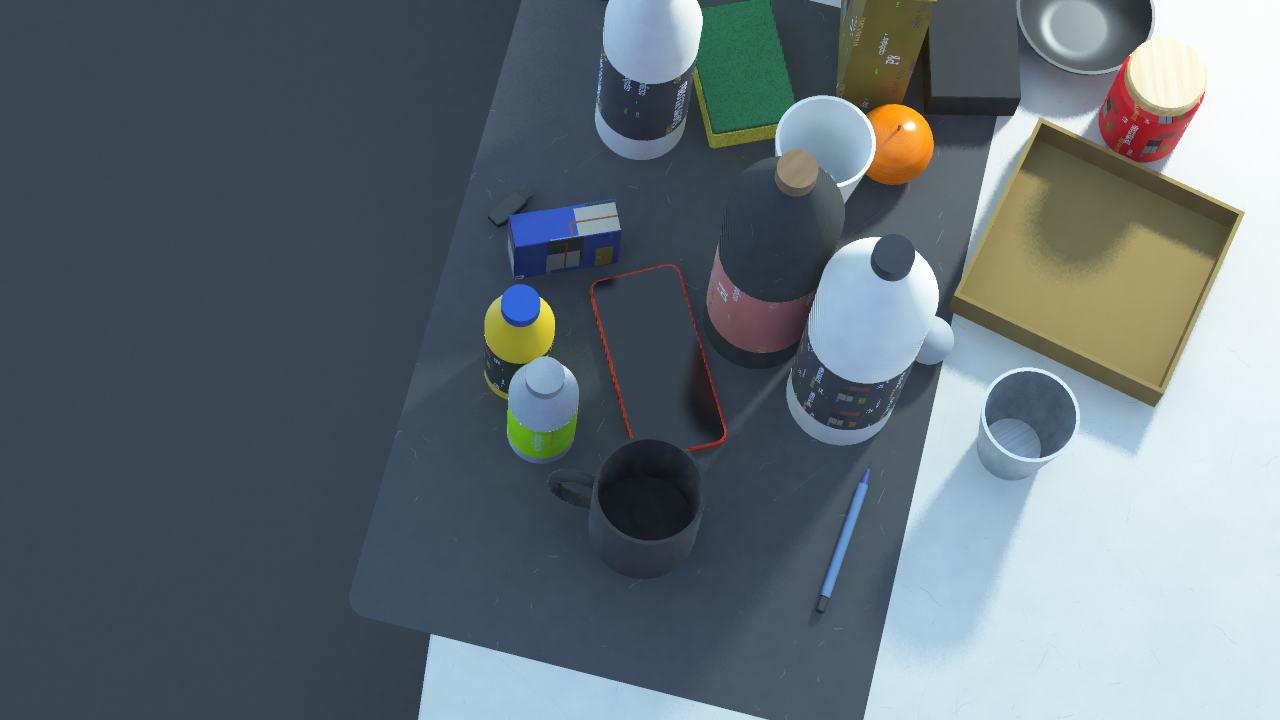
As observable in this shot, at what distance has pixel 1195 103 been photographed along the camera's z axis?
2.262 m

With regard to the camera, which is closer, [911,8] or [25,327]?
[911,8]

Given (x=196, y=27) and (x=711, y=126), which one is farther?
(x=196, y=27)

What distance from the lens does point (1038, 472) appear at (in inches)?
88.85

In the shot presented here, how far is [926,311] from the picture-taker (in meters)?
2.034

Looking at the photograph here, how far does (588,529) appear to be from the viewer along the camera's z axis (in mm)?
2217

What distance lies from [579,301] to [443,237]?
75.7 cm

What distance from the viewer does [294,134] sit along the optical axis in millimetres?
3047

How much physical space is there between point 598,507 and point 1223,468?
0.527m

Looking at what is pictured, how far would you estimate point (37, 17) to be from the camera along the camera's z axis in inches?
121.12

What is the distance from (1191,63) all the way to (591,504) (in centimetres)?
61.0

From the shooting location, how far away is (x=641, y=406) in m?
2.247

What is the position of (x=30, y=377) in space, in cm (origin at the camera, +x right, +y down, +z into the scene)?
(-64.2, 1.8, 293.9)

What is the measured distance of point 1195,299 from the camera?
7.581ft

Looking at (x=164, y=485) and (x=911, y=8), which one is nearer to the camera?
(x=911, y=8)

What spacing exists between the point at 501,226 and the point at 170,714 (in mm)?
795

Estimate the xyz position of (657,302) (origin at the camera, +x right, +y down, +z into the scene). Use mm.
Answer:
(14, -47, 2278)
